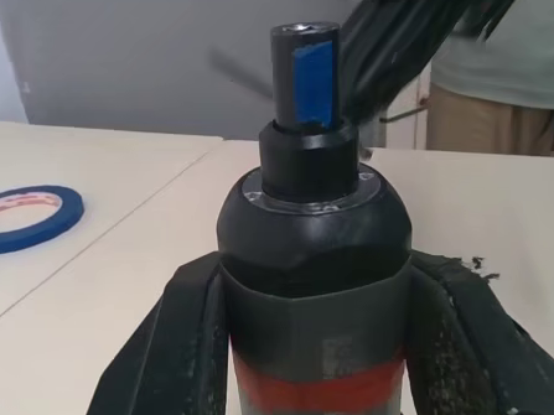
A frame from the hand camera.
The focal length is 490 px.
What's the 3D distance the point at (397,338) to the spot at (311,296)? In cm, please. A rough figure will do. Digits only.
Answer: 2
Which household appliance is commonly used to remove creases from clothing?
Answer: A clothes iron
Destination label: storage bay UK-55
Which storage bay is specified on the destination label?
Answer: The specified storage bay is UK-55.
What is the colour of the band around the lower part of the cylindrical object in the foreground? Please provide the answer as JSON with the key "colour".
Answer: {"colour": "red"}
Please report the distance between the lens and the spot at (311,296). In cm, please. A rough figure will do. Digits only.
Answer: 7
Which is closer to the camera if you compare the point at (334,345) and the point at (8,31)?
Answer: point at (334,345)
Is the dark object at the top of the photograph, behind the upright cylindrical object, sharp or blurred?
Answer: The dark object at the top appears blurred.
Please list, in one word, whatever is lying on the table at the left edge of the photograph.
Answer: Tape
